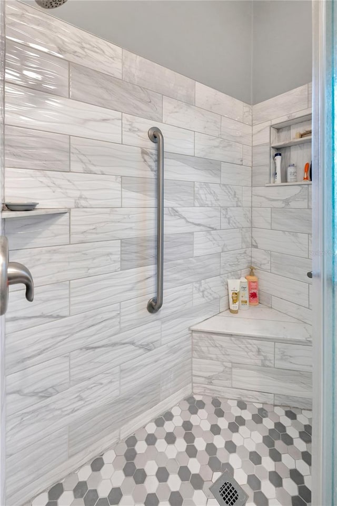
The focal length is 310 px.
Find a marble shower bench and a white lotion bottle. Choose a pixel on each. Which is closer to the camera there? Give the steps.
Marble shower bench: pixel (254, 358), depth ≈ 184.8 cm
White lotion bottle: pixel (277, 168), depth ≈ 207.2 cm
Comparison: 184.8 < 207.2
Closer to the camera: marble shower bench
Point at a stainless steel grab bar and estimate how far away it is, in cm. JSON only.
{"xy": [159, 140], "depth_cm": 157.9}
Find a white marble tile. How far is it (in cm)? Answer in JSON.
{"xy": [62, 188], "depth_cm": 137.1}
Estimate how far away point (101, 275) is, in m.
1.505
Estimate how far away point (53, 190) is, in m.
1.347
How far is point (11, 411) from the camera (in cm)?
127.9
